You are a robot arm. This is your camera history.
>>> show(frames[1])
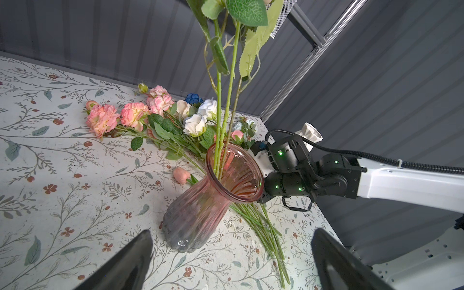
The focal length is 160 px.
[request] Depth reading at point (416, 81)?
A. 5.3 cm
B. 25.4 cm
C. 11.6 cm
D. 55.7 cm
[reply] D
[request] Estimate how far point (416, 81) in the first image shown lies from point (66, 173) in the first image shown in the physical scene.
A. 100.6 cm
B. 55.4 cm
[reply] A
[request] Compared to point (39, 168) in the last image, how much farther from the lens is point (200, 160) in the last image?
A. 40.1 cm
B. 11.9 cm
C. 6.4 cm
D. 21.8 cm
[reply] D
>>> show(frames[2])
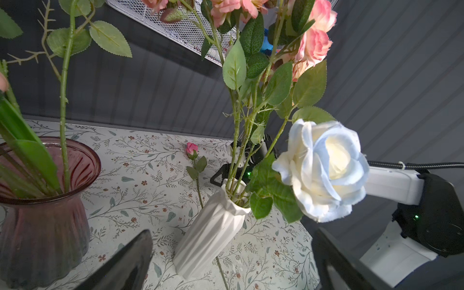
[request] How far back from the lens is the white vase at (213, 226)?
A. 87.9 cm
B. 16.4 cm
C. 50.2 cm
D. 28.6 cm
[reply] D
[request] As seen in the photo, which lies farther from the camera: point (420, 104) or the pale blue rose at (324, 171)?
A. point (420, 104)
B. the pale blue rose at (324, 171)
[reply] A
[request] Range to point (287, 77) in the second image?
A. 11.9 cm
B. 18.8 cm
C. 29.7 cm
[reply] B
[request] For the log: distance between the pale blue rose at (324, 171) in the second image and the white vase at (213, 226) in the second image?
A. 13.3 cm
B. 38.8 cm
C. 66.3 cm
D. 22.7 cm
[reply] D
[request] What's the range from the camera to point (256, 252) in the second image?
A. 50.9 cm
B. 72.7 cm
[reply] A
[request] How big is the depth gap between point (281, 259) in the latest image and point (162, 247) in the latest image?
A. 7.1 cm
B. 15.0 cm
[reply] B
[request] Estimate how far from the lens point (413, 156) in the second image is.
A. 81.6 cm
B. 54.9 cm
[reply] B
